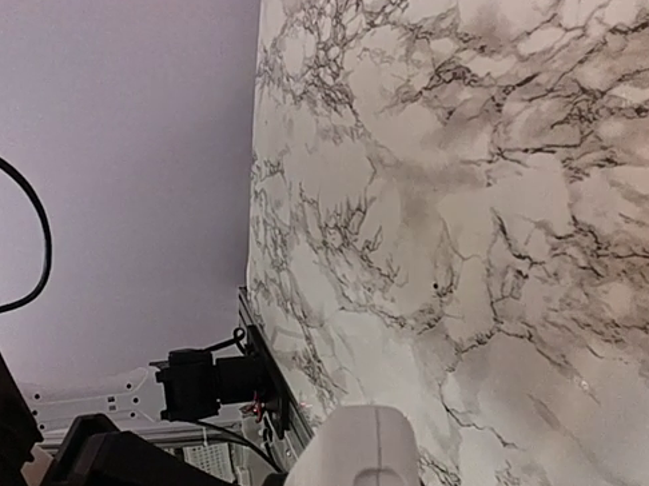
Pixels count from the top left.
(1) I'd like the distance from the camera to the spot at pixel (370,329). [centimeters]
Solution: approximately 29.6 centimeters
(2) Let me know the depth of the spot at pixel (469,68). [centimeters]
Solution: approximately 19.0 centimeters
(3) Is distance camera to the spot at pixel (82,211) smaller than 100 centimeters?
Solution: yes
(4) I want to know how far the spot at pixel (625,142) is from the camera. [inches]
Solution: approximately 4.7 inches
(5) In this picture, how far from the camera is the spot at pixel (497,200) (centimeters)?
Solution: approximately 17.9 centimeters
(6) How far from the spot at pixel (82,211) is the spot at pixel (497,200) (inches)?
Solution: approximately 25.3 inches
